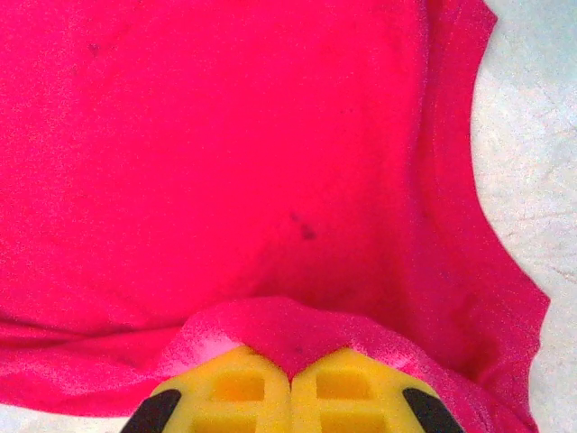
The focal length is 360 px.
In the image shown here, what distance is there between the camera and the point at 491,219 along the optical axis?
19.5cm

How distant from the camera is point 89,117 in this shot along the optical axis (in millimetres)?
242

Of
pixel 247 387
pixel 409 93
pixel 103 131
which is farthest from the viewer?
pixel 103 131

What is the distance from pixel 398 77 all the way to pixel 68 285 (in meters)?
0.27

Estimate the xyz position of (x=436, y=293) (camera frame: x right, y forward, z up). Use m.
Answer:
(0.090, 0.208, -0.045)

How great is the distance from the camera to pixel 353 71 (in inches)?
7.81

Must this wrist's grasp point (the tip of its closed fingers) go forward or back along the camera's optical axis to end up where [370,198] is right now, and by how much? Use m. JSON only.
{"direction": "forward", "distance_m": 0.110}

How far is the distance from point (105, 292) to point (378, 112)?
8.96 inches

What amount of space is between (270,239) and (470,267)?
118mm

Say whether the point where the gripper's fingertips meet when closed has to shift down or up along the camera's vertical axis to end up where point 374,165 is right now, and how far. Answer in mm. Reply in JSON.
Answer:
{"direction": "up", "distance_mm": 65}

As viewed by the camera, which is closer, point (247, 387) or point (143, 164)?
point (247, 387)

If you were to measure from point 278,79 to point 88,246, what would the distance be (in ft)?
0.59

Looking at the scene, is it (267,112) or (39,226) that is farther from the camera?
(39,226)

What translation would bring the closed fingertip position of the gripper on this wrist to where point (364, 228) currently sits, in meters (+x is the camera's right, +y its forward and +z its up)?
(0.045, 0.114, 0.029)

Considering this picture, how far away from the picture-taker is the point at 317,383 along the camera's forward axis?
0.07 metres

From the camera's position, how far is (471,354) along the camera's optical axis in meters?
0.21

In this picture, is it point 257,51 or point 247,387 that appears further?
point 257,51

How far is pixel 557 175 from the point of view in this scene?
0.601 feet

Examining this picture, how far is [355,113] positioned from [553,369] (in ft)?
0.60

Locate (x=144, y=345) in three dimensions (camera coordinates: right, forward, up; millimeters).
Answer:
(-105, 265, -96)

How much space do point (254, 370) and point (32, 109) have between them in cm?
27.8

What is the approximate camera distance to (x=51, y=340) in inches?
11.39

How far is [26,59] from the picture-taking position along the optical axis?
251mm

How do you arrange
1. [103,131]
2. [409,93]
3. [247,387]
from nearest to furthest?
[247,387], [409,93], [103,131]

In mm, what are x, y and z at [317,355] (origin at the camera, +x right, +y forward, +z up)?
(7, 76, -30)

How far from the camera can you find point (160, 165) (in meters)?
0.23

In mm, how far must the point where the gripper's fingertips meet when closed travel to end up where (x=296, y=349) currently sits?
15
